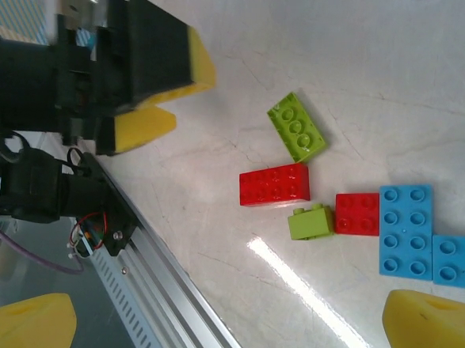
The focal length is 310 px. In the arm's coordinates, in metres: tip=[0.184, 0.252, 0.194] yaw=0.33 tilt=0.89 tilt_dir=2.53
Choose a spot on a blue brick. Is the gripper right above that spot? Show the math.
Blue brick: pixel (405, 205)
Where the gripper would land: (370, 278)
Error right in the picture ~ 0.032 m
Error up in the picture ~ 0.049 m
Picture right, in the arm's axes = (cos(yaw), sin(yaw)) = (cos(0.33), sin(0.33)) = (0.946, 0.324)
Picture up, in the arm's axes = (-sin(yaw), cos(yaw)) = (-0.324, 0.946)
Move = error right * picture right + error up * picture up = 0.032 * (0.946, 0.324) + 0.049 * (-0.324, 0.946) = (0.014, 0.057) m
Target = tip + move = (0.184, 0.252) + (0.014, 0.057) = (0.198, 0.309) m
Length of the move = sqrt(0.014**2 + 0.057**2) = 0.059 m
Lined up (within 0.02 m)? 0.059 >= 0.02, so no
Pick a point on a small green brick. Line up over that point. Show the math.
Small green brick: pixel (303, 140)
Where the gripper would land: (370, 278)
Error right in the picture ~ -0.043 m
Error up in the picture ~ 0.119 m
Picture right, in the arm's axes = (cos(yaw), sin(yaw)) = (cos(0.33), sin(0.33)) = (0.946, 0.324)
Picture up, in the arm's axes = (-sin(yaw), cos(yaw)) = (-0.324, 0.946)
Move = error right * picture right + error up * picture up = -0.043 * (0.946, 0.324) + 0.119 * (-0.324, 0.946) = (-0.079, 0.099) m
Target = tip + move = (0.184, 0.252) + (-0.079, 0.099) = (0.105, 0.351) m
Length of the move = sqrt((-0.079)**2 + 0.099**2) = 0.127 m
Lined up already (within 0.02 m)? 0.127 >= 0.02, so no
